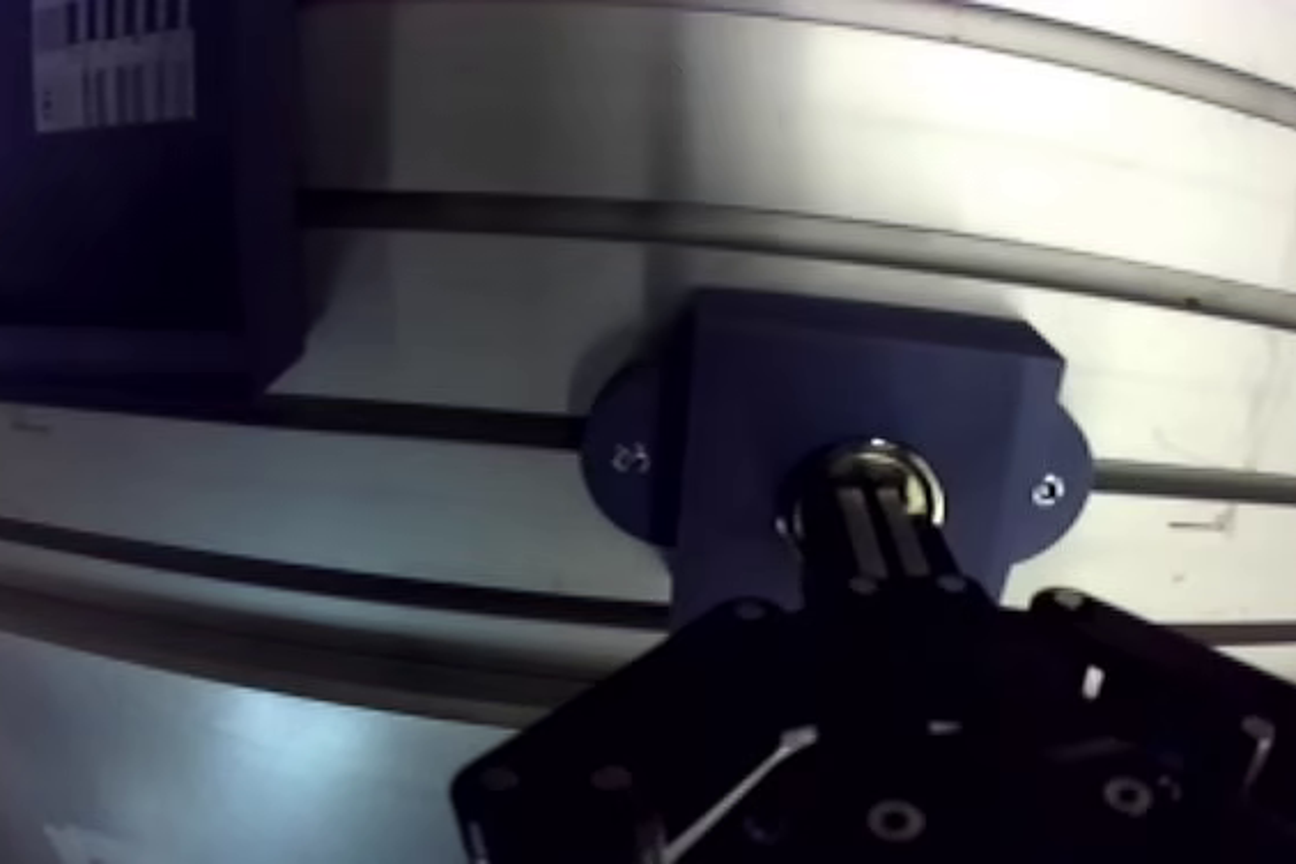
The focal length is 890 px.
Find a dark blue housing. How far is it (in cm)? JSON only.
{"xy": [867, 380], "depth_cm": 16.9}
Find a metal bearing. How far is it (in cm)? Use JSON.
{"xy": [883, 453], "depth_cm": 17.3}
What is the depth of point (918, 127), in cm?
17.0
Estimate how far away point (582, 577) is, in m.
0.22
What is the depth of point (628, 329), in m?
0.19
